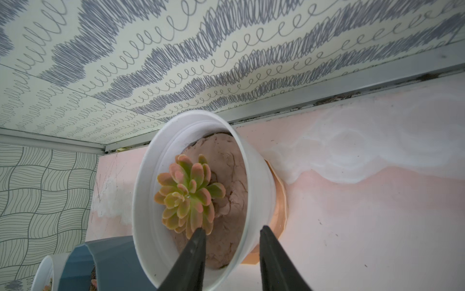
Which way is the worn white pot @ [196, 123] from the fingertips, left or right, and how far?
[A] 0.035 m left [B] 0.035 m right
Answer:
A
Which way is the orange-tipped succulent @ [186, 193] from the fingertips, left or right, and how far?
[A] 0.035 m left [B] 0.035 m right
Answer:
A
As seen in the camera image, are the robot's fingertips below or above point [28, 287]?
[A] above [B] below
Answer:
A
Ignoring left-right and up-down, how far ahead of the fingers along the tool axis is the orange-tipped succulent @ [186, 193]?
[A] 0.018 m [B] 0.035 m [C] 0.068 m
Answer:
B
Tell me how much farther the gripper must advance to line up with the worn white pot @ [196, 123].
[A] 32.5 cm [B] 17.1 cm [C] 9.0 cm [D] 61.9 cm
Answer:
C
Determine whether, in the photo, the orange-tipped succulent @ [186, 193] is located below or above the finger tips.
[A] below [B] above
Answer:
B
